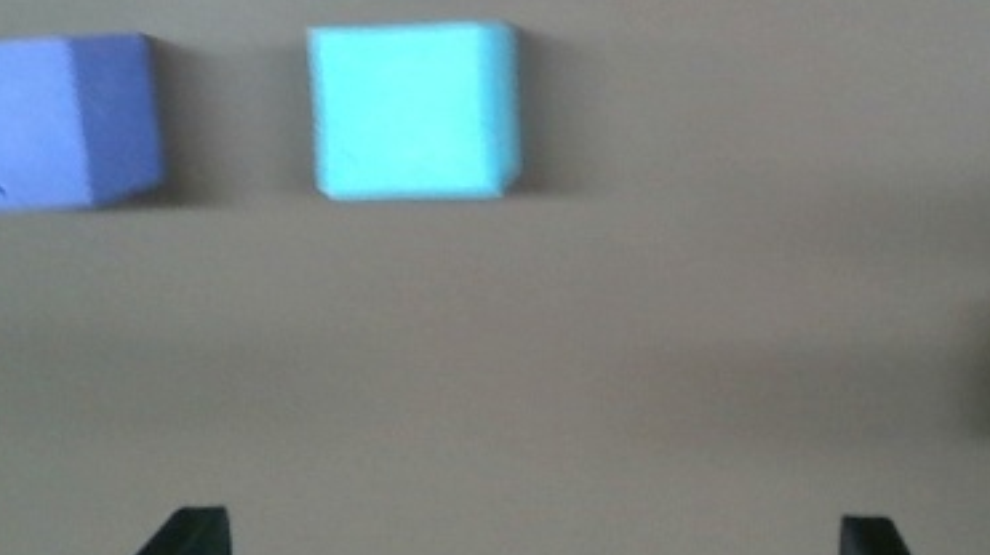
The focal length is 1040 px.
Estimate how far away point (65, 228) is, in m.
0.436
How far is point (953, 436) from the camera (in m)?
0.431
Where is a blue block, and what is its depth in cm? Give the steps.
Pixel: (38, 124)
Edges: (28, 41), (41, 209)
Apparent size = sqrt((41 - 28)^2 + (209 - 41)^2) = 169 px
Physical size: about 6.0 cm
Distance from the camera = focal length * physical size / apparent size = 1040 * 6.0 / 169 = 36.9 cm
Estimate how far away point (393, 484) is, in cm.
44.6
